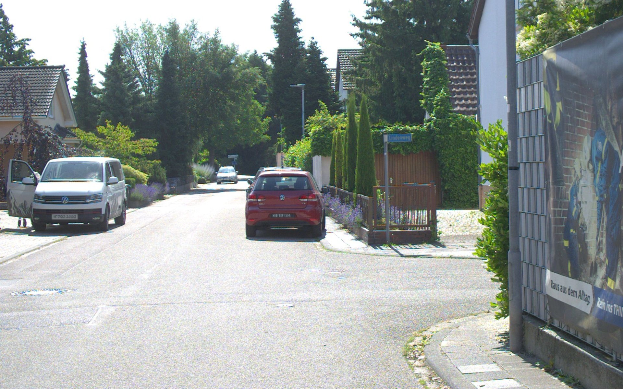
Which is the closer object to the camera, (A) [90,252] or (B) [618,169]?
(B) [618,169]

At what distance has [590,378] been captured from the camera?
7290 millimetres

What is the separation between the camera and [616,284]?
6857 mm

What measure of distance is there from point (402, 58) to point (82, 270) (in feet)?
149

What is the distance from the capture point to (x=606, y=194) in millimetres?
7014

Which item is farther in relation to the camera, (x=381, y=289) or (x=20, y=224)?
(x=20, y=224)

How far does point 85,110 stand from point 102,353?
166 ft

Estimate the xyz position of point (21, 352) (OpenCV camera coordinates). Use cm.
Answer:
(-247, 138, 954)

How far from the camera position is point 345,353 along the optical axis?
924 cm

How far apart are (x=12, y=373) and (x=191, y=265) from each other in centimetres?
915

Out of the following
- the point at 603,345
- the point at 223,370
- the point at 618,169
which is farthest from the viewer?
the point at 223,370

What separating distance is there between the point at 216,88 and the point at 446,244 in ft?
174

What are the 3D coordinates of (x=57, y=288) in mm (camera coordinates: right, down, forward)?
(-3454, 1330, 15242)

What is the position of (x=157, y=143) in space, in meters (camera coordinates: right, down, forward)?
(-7.75, -2.41, 56.71)

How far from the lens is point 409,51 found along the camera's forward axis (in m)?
61.6

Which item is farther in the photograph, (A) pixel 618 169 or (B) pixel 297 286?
(B) pixel 297 286

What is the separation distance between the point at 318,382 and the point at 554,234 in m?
2.07

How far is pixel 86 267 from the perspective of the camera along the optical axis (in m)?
18.4

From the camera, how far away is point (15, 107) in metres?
44.1

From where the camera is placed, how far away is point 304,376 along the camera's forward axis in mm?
8264

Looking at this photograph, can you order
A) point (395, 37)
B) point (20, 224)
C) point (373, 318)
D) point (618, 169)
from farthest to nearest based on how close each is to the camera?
point (395, 37) > point (20, 224) > point (373, 318) > point (618, 169)

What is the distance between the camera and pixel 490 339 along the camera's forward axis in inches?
385

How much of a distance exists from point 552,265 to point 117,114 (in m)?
58.7
